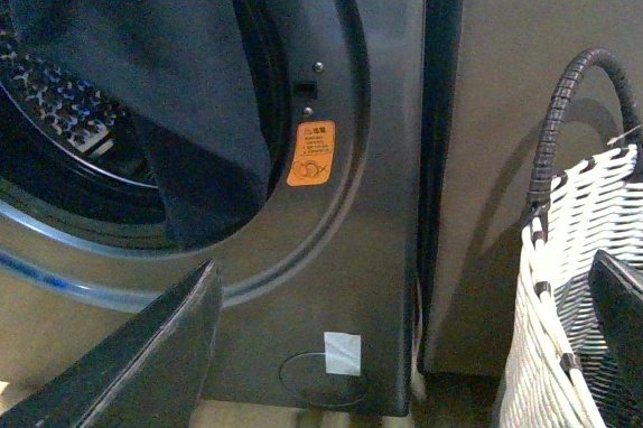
With the woven basket seen at (639,202) as the goal, is the required motion of the washing machine seen at (317,323) to the left or to the right in the image? right
On the image's horizontal axis, does the orange sticker fall left or right of the looped handle? left
From the looped handle seen at (596,56) to the white tag seen at (342,347): what is the 3D move in camera-relative left/right, up/down and forward/back? Roughly is fine. left: 0.16 metres, then down: 0.27 metres, then forward: 0.23 metres
On the screen, which way vertically is the washing machine seen at (317,323) from the woven basket seen at (639,202)? Up or down? down
To get the orange sticker to the white tag, which way does it have to go in the frame: down or up? down
What is the depth of the washing machine seen at (317,323) relative to the looped handle, as seen from the camera: closer or farther? farther
